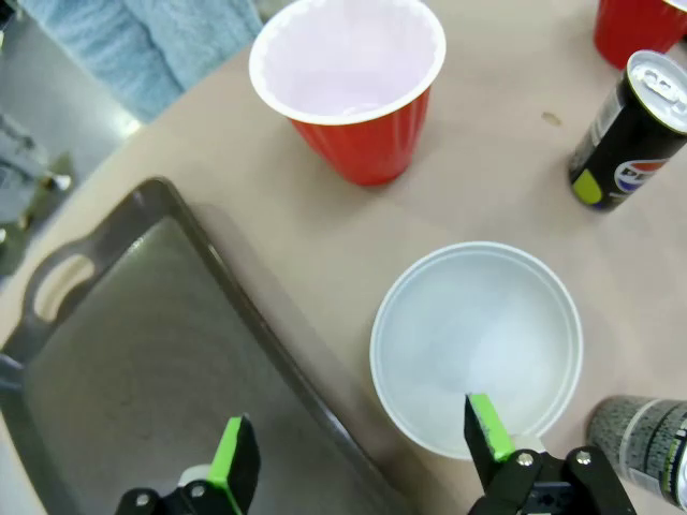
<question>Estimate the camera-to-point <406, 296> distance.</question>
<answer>about 8.4 inches</answer>
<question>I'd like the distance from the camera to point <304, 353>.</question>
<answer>about 9.7 inches</answer>
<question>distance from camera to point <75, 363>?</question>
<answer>about 10.6 inches</answer>
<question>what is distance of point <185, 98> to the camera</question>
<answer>about 12.3 inches</answer>
